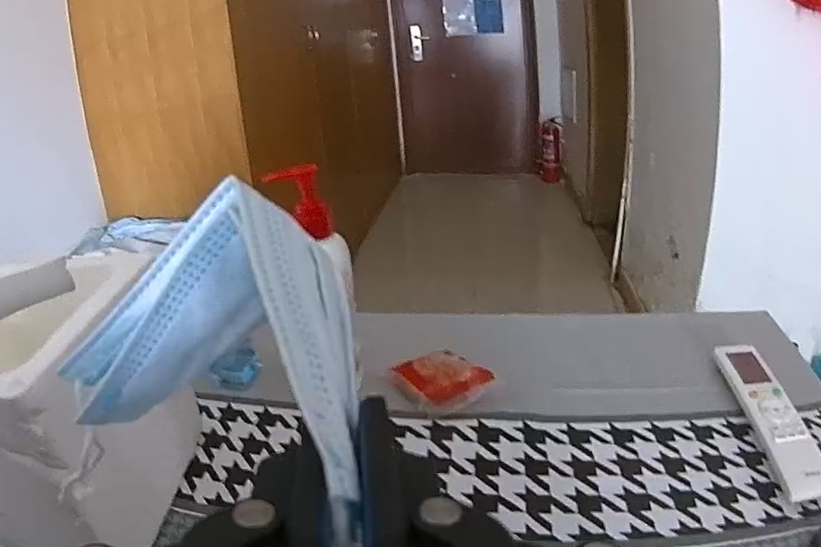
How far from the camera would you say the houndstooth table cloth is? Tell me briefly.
Around 13.1 in.

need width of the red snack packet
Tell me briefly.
Something like 2.8 in.

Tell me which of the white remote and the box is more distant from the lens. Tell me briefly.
The more distant is the white remote.

